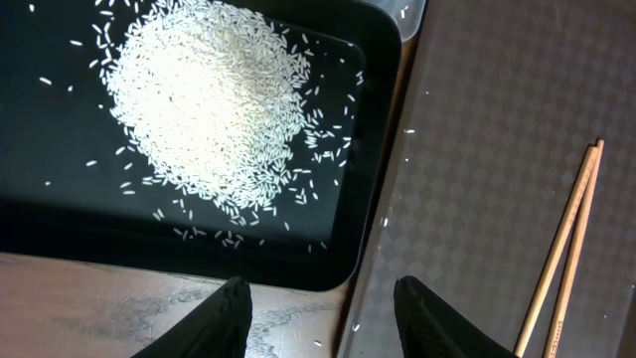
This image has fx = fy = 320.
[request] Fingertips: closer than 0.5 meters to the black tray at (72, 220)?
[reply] Yep.
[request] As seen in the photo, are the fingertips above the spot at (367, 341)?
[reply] Yep.
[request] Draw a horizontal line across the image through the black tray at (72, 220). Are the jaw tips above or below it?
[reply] Below.
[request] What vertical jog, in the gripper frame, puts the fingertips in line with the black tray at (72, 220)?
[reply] 0.046 meters down.
